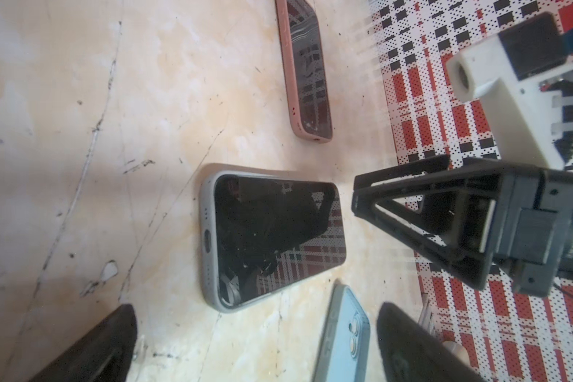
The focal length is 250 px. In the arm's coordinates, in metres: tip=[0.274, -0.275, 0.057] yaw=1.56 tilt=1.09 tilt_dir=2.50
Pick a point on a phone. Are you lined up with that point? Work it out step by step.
Phone: at (299, 28)
Going straight down, the gripper lands at: (183, 308)
Error right in the image ~ 0.094 m
Error up in the image ~ 0.233 m
Image right, in the arm's axes = (cos(yaw), sin(yaw)) = (cos(1.56), sin(1.56)) = (0.011, 1.000)
Image up, in the arm's axes = (-sin(yaw), cos(yaw)) = (-1.000, 0.011)
Move = error right * image right + error up * image up = 0.094 * (0.011, 1.000) + 0.233 * (-1.000, 0.011) = (-0.232, 0.097) m
New position = tip + move = (0.274, -0.275) + (-0.232, 0.097) = (0.042, -0.178) m
Length of the move = sqrt((-0.232)**2 + 0.097**2) = 0.251 m
Lined up (within 0.02 m)? 0.251 >= 0.02, so no
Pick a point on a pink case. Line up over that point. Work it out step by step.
Pink case: at (282, 3)
Going straight down, the gripper lands at: (183, 308)
Error right in the image ~ 0.069 m
Error up in the image ~ 0.244 m
Image right, in the arm's axes = (cos(yaw), sin(yaw)) = (cos(1.56), sin(1.56)) = (0.011, 1.000)
Image up, in the arm's axes = (-sin(yaw), cos(yaw)) = (-1.000, 0.011)
Move = error right * image right + error up * image up = 0.069 * (0.011, 1.000) + 0.244 * (-1.000, 0.011) = (-0.243, 0.072) m
New position = tip + move = (0.274, -0.275) + (-0.243, 0.072) = (0.031, -0.203) m
Length of the move = sqrt((-0.243)**2 + 0.072**2) = 0.253 m
Already lined up (within 0.02 m)? 0.253 >= 0.02, so no
